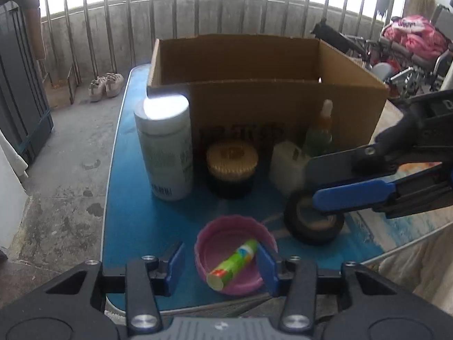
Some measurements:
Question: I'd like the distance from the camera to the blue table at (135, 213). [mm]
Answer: Depth: 274 mm.

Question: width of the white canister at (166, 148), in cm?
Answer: Approximately 4.9 cm.

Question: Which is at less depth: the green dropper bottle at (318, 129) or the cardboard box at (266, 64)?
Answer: The green dropper bottle is nearer the lens.

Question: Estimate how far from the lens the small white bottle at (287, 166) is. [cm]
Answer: 28.2 cm from the camera.

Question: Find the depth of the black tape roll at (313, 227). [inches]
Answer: Looks like 10.0 in.

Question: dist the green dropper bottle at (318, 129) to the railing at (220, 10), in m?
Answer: Just about 1.617 m.

